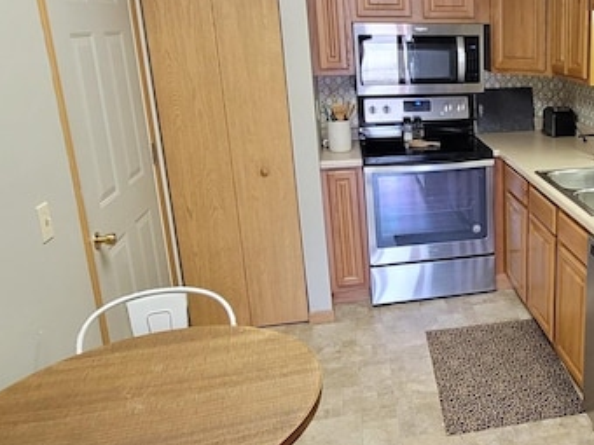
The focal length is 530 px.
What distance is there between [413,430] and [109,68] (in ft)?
6.52

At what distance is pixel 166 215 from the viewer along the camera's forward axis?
287cm

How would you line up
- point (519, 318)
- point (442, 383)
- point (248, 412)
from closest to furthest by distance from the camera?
point (248, 412) → point (442, 383) → point (519, 318)

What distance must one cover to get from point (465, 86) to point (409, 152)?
0.60 metres

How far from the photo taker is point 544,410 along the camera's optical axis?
7.48ft

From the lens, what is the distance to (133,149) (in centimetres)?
246

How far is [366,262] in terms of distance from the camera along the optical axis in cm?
325

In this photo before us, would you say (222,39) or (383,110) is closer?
(222,39)

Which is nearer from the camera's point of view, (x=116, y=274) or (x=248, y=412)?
(x=248, y=412)

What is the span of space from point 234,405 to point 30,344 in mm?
681

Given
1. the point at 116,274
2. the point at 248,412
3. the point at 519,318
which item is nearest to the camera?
the point at 248,412

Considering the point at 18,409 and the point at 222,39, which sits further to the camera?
the point at 222,39

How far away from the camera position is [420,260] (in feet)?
10.5

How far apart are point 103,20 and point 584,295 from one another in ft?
7.52

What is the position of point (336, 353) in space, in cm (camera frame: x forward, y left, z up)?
(287, -22, -70)

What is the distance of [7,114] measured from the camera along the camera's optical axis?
1.47 metres

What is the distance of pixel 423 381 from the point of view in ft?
8.44

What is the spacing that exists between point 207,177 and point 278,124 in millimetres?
476

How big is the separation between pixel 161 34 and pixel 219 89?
1.25 ft

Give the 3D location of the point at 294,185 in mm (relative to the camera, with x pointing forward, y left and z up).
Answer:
(2920, 7, 208)

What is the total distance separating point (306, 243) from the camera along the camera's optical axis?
119 inches

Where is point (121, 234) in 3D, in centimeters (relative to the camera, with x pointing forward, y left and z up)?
(224, 72, -5)

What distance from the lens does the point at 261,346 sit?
4.80ft
